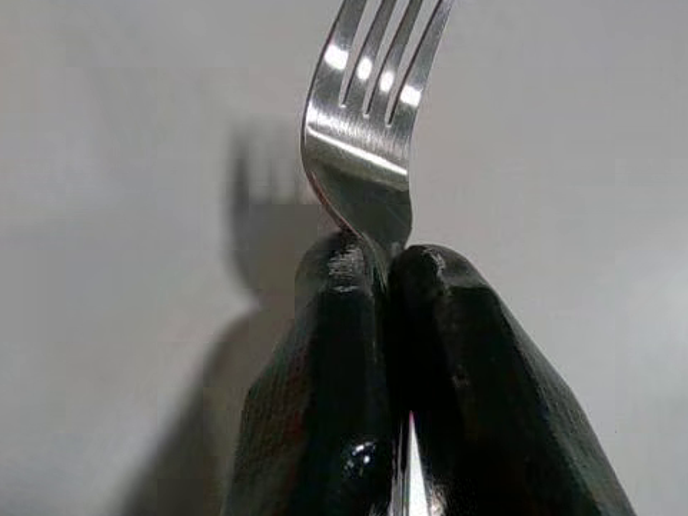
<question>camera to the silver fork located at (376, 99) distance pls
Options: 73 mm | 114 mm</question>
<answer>114 mm</answer>
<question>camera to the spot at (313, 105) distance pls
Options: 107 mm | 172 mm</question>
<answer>107 mm</answer>
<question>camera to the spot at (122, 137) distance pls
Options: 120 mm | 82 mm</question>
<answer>120 mm</answer>
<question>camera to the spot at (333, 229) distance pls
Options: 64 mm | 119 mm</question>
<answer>119 mm</answer>
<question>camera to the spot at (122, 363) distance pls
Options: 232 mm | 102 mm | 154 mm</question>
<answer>102 mm</answer>
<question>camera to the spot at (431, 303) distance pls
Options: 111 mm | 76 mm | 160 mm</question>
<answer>76 mm</answer>
